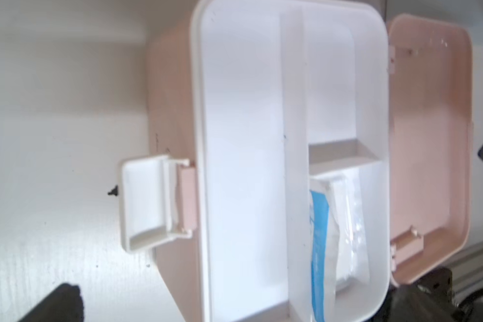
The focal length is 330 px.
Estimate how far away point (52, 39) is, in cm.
25.1
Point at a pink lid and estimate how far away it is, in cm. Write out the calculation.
Position in the image: (429, 46)
Edges: (430, 19), (432, 268)
Span in the image = sqrt((432 - 430)^2 + (268 - 19)^2) = 249 px
True span: about 22.2 cm
Depth = focal length * true span / span in the image = 330 * 22.2 / 249 = 29.4 cm
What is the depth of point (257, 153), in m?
0.217
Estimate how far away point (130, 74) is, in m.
0.279
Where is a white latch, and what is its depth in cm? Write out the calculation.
Position in the image: (156, 180)
Edges: (156, 155), (159, 244)
Span in the image = sqrt((159 - 156)^2 + (244 - 155)^2) = 89 px
True span: about 4.6 cm
Depth = focal length * true span / span in the image = 330 * 4.6 / 89 = 17.1 cm
